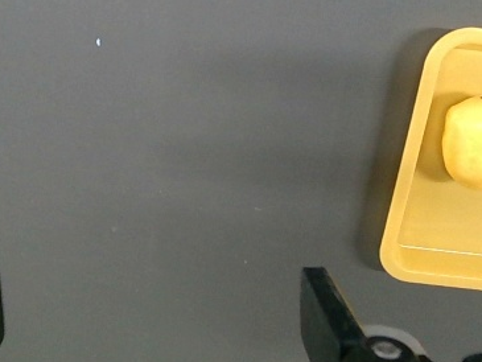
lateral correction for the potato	right
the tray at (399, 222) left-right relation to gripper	right
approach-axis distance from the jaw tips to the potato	29.1 centimetres
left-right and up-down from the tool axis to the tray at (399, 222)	right 22.3 centimetres, then down 8.1 centimetres
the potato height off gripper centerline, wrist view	up 0.6 centimetres
